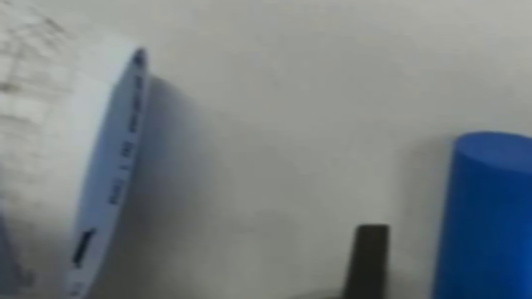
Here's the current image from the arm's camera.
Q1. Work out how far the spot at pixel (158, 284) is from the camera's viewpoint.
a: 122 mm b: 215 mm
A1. b: 215 mm

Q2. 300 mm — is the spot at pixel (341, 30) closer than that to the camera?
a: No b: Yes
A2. b: Yes

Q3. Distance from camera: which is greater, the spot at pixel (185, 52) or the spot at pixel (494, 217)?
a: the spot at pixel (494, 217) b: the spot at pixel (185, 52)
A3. b: the spot at pixel (185, 52)

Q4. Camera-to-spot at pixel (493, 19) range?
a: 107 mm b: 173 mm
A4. b: 173 mm

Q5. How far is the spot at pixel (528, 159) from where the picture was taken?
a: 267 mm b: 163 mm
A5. b: 163 mm

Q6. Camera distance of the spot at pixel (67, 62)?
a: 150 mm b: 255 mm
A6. a: 150 mm

